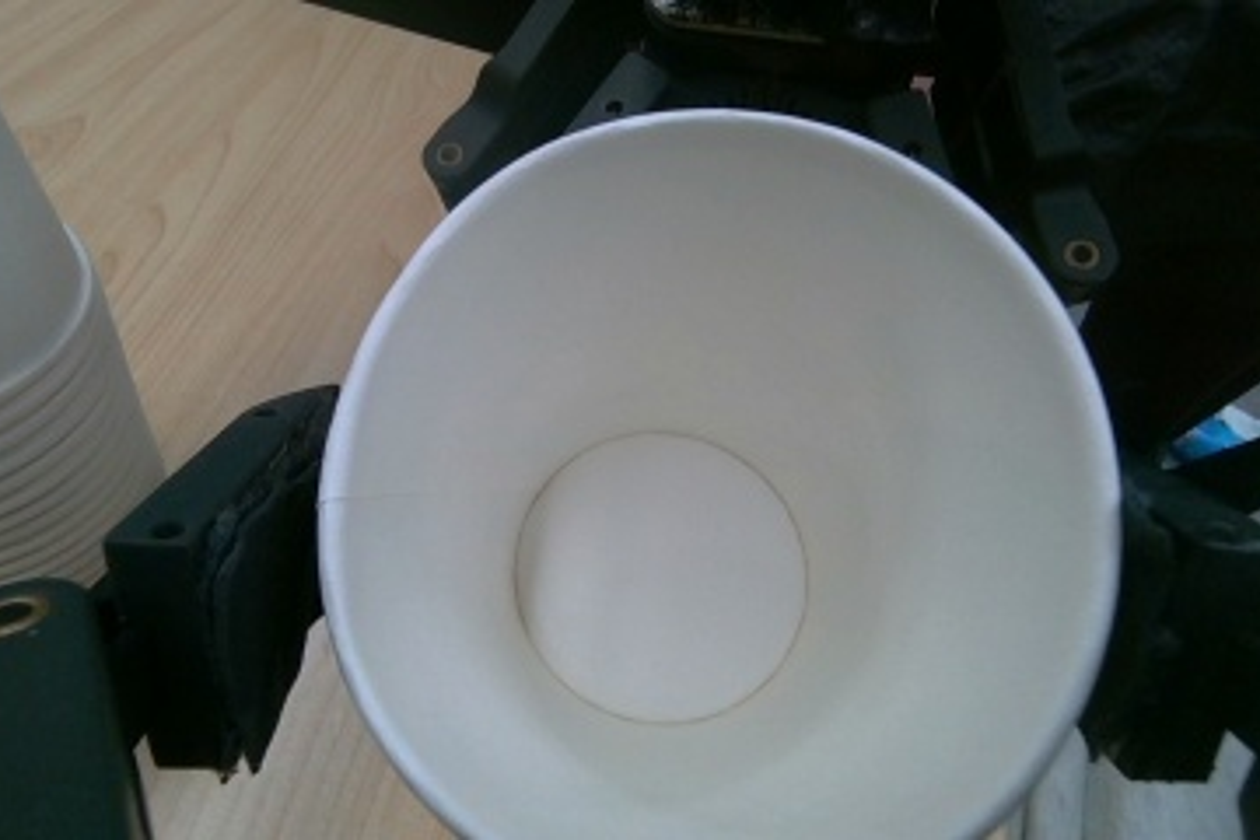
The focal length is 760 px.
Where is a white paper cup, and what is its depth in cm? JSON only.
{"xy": [719, 498], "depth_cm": 10.0}
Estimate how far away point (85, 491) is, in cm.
17.3
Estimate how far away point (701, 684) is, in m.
0.09
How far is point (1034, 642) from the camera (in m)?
0.07
